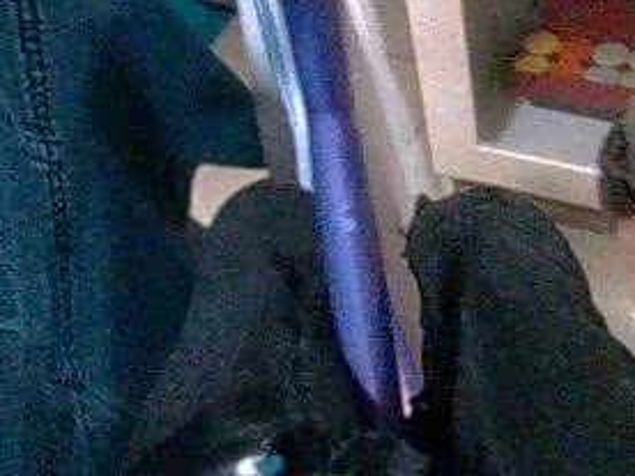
1. how far is point (281, 371) from point (452, 198) in real life
A. 2.7 cm B. 1.2 cm
A
2. what is distance between point (350, 362) and point (424, 435)
0.9 cm
3. what is distance of point (465, 405) to the camera
A. 3.2 cm B. 6.8 cm
B
4. Does point (482, 31) appear closer to the camera than point (452, 198) in this picture?
A. Yes B. No
B
